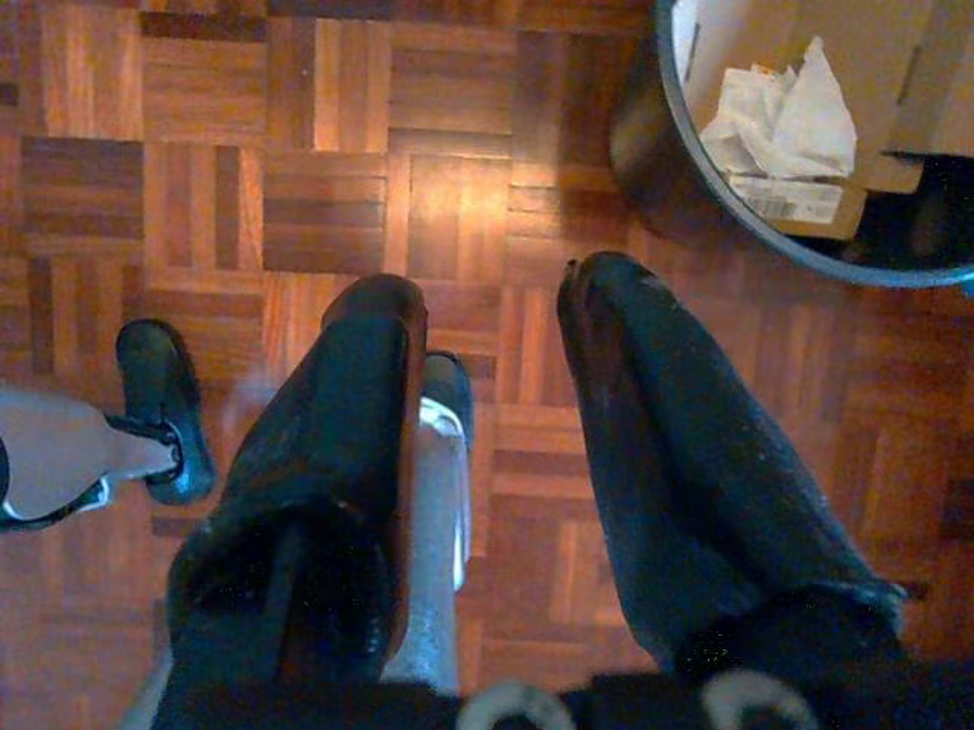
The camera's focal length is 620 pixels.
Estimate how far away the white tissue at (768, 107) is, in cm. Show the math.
Physical size ~ 9.0 cm
Endpoints: (755, 69), (794, 178)
Apparent size = sqrt((794 - 755)**2 + (178 - 69)**2) = 116 px
Distance = focal length * physical size / apparent size = 620 * 9.0 / 116 = 48.1 cm
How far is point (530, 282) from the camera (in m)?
0.648
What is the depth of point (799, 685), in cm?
7.3
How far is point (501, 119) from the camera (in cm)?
62.4
